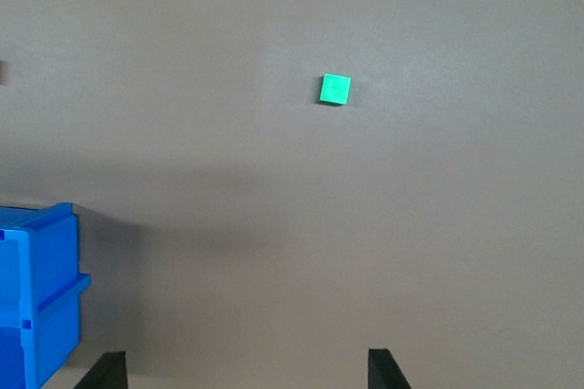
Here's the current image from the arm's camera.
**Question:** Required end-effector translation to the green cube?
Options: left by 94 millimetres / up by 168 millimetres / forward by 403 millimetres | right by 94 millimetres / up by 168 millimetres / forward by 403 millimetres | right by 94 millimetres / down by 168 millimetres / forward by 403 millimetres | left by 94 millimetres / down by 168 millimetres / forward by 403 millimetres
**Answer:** right by 94 millimetres / up by 168 millimetres / forward by 403 millimetres

